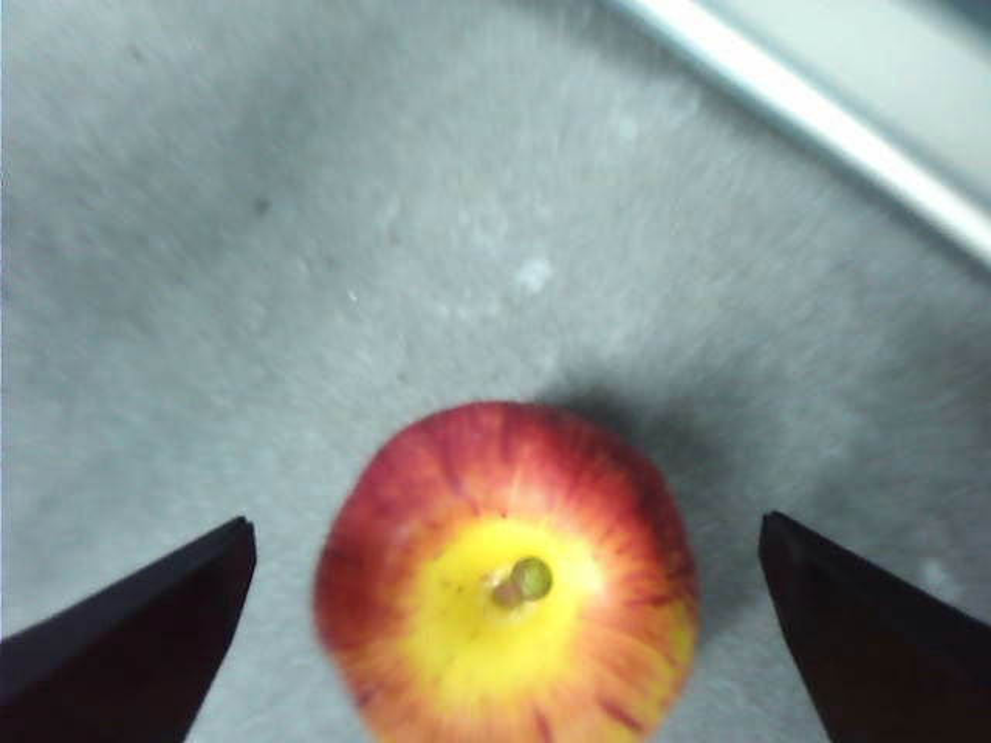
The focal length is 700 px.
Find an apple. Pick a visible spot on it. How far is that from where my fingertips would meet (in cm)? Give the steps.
Where the fingertips would meet: pixel (513, 536), depth ≈ 12.3 cm
Apple: pixel (504, 592), depth ≈ 11.2 cm
Forward = object depth - fingertip depth = 11.2 - 12.3 = -1.1 cm
Right of the fingertips ≈ -0.2 cm
Down from the fingertips ≈ 0.6 cm
Distance = √(forward² + right² + down²) = √((-1.1)² + (-0.2)² + 0.6²) = 1.3 cm
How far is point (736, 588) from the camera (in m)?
0.165
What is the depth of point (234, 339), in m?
0.195
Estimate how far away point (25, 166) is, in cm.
21.7
